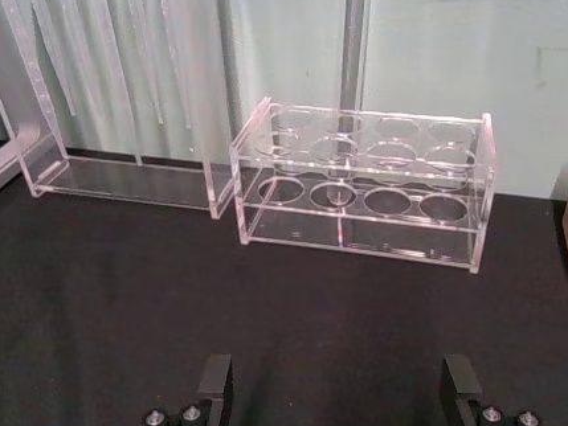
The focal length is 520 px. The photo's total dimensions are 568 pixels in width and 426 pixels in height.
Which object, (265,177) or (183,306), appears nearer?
(183,306)

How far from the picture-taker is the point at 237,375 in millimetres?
267

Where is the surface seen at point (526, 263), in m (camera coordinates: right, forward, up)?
(0.153, 0.319, -0.032)

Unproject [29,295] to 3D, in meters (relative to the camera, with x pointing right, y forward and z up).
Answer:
(-0.152, 0.321, -0.050)

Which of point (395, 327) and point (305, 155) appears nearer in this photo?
point (395, 327)

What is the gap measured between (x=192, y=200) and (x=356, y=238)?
0.417 ft

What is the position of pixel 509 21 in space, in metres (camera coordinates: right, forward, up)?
(0.139, 0.310, 0.118)

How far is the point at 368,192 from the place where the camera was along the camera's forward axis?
1.202 ft

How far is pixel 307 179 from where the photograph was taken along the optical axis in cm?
38.2

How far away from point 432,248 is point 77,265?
22.8 centimetres

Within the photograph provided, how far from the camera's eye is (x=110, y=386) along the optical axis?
0.266 meters

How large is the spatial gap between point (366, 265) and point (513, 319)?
0.299 ft

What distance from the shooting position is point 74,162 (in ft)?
1.438

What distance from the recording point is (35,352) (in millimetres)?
286

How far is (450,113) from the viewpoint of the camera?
1.167 feet

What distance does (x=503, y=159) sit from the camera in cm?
36.4

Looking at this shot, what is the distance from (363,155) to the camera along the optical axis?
373 millimetres

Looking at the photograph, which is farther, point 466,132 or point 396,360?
point 466,132

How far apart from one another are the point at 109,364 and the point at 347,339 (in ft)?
0.412

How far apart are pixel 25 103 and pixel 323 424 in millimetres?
304

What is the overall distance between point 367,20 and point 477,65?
0.255 ft
